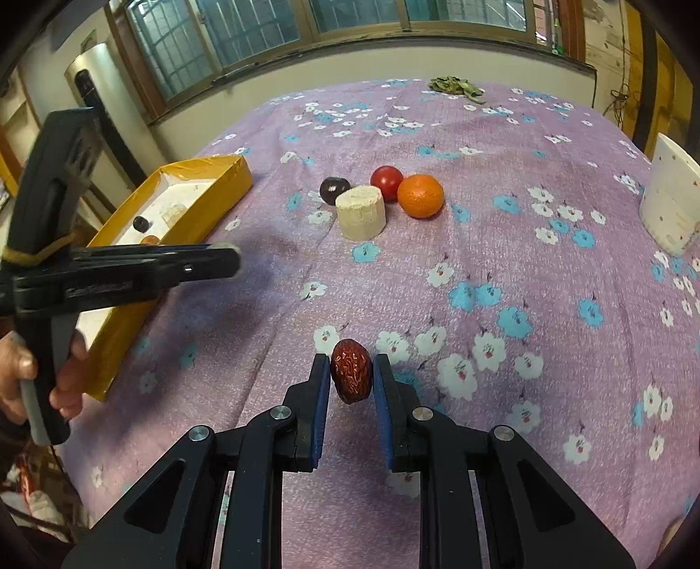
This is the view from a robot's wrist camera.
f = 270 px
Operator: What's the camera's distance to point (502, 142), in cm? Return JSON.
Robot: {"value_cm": 25.0}
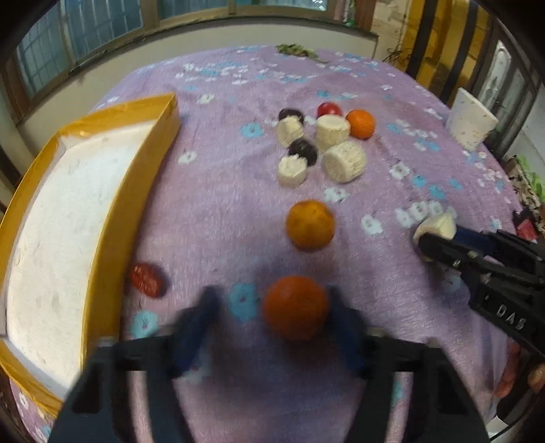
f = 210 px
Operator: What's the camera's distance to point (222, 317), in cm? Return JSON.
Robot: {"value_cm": 11.4}
